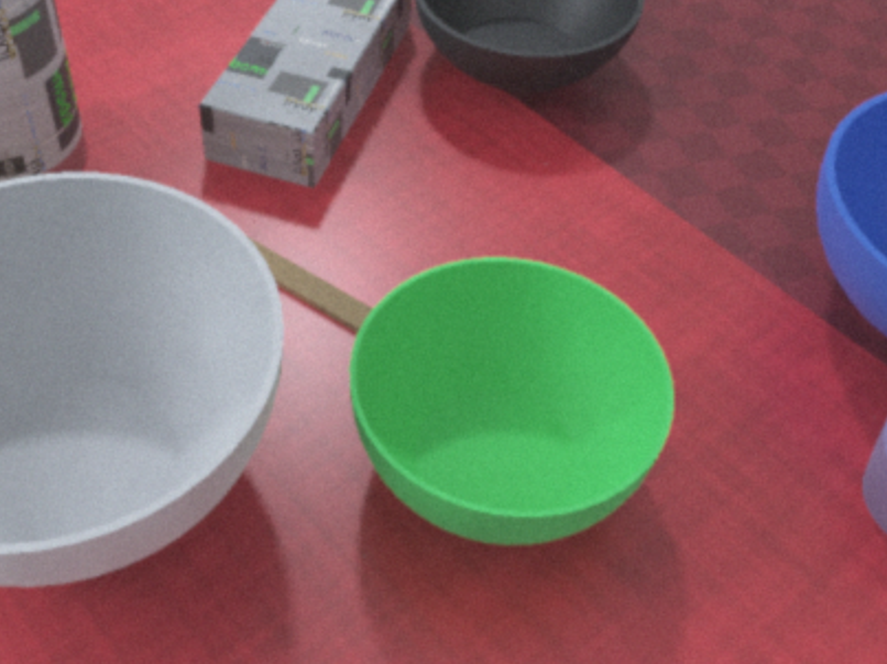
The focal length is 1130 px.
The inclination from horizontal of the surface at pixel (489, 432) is 0°.
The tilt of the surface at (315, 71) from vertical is 90°.
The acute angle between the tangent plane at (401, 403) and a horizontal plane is 49°.
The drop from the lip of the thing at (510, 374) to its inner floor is 0.047 meters.
